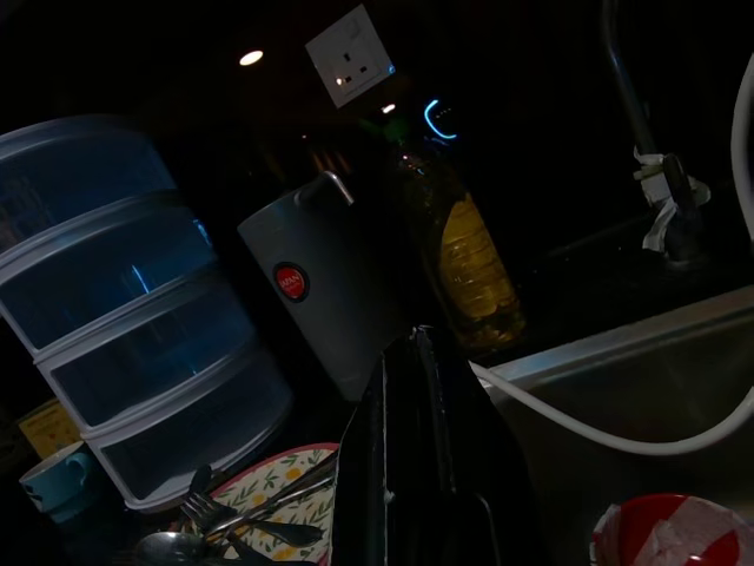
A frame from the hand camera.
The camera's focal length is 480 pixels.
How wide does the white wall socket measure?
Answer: Looks like 8.2cm.
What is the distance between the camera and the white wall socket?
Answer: Roughly 56.3cm from the viewpoint.
